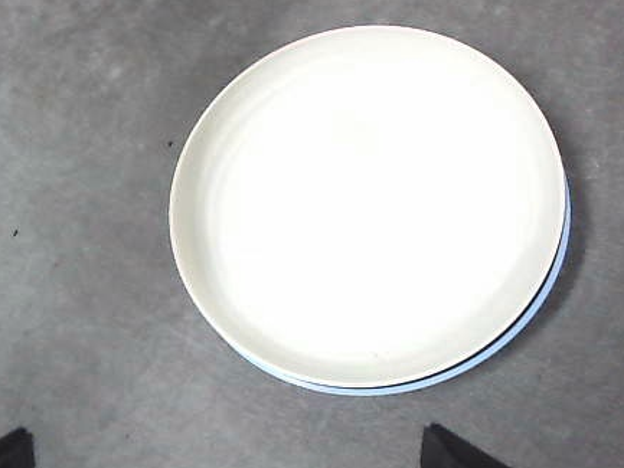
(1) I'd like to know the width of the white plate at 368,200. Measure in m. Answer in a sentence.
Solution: From the image, the width of the white plate at 368,200 is estimated at 0.211 metres.
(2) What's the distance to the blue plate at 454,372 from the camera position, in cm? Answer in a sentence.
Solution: The distance between the lens and the blue plate at 454,372 is 31.4 centimetres.
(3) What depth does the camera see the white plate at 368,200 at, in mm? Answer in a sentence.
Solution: Relative to the camera, the white plate at 368,200 sits at a depth of 370 millimetres.
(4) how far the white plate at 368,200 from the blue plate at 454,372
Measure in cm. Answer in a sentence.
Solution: The distance separating the white plate at 368,200 and the blue plate at 454,372 is roughly 11.1 centimetres.
